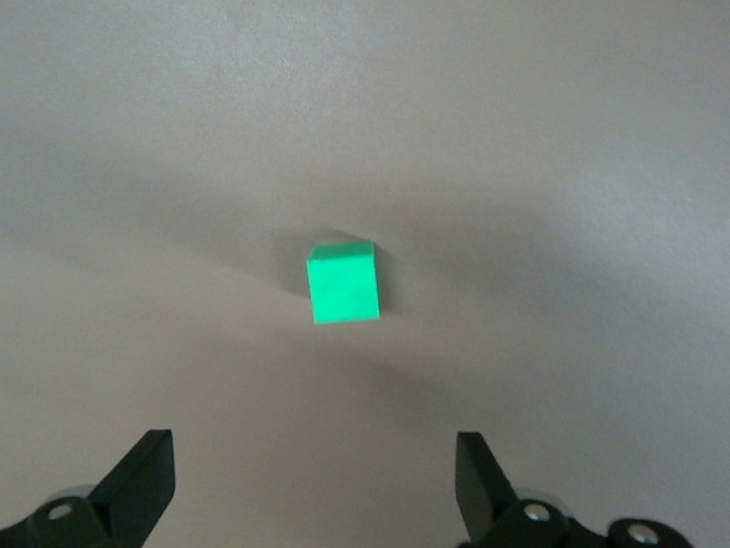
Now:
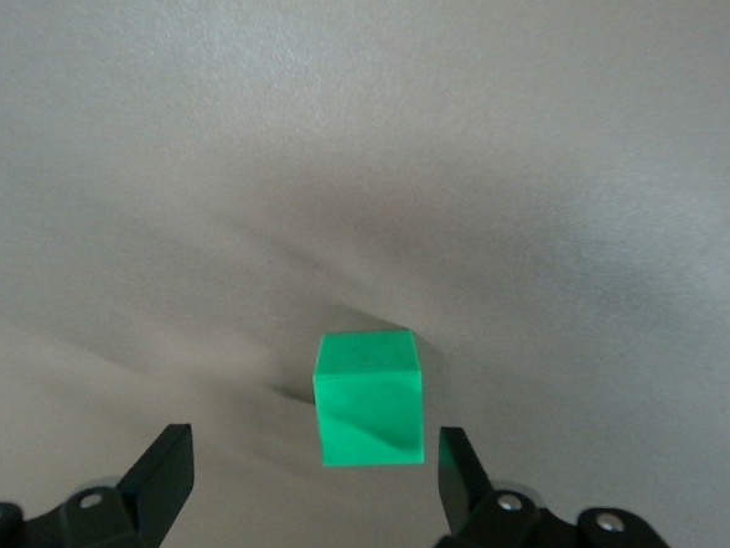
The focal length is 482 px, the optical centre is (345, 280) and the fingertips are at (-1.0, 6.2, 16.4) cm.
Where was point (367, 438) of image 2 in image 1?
[341, 300]
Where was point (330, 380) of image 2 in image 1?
[318, 263]
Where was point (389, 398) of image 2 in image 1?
[355, 274]
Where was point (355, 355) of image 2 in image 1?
[334, 250]
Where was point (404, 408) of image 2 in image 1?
[364, 280]
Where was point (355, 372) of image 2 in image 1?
[333, 258]
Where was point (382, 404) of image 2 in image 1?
[352, 280]
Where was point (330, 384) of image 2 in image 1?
[318, 266]
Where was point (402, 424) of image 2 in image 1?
[363, 291]
